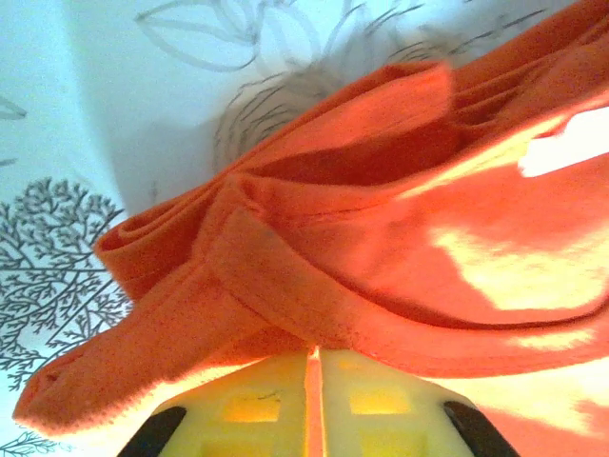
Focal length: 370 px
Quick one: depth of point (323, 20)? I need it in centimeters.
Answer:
9.1 centimeters
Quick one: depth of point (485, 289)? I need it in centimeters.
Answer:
10.9 centimeters
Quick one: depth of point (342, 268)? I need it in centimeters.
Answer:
9.7 centimeters
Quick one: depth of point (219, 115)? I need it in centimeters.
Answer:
9.0 centimeters
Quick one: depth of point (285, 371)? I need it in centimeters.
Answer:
7.6 centimeters
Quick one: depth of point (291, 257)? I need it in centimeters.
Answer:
9.0 centimeters
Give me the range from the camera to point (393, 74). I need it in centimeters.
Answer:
9.4 centimeters
